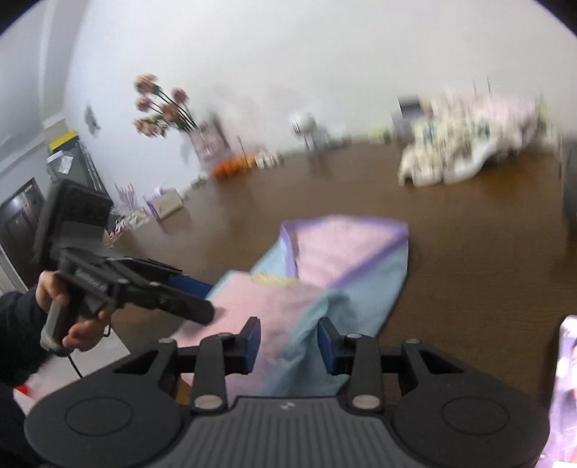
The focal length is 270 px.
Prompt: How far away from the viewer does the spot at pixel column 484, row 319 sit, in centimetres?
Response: 14.6

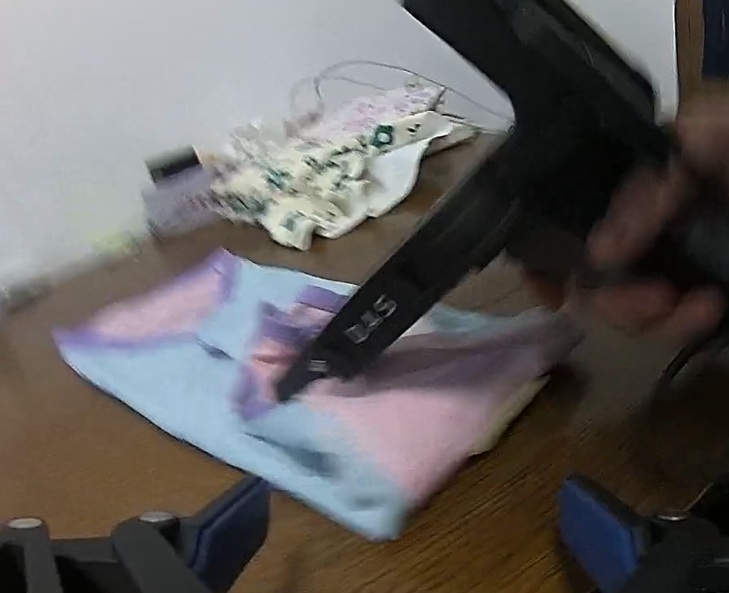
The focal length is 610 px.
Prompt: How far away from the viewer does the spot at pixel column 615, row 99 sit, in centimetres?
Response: 15.0

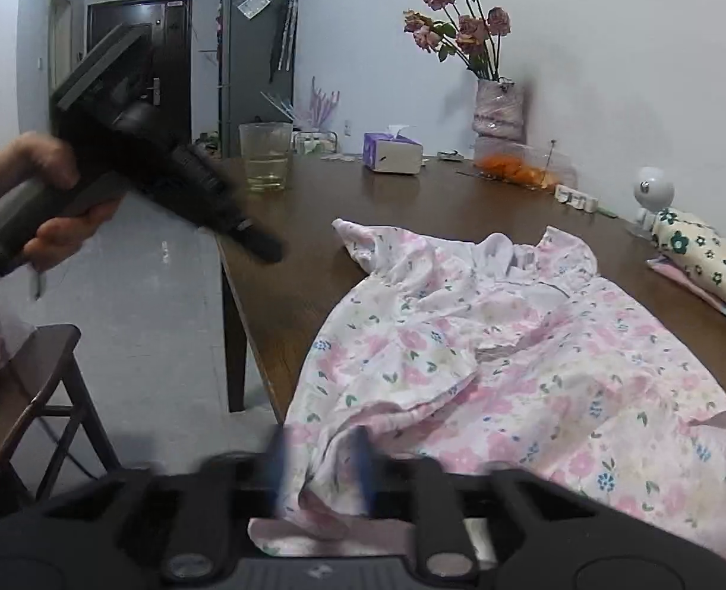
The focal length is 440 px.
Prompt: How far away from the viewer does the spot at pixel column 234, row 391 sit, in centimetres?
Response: 124.9

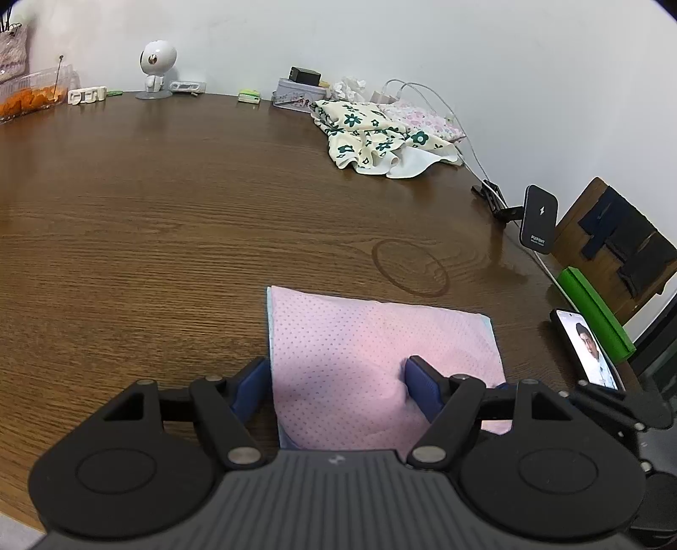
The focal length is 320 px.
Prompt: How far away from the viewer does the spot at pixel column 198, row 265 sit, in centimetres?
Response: 21.0

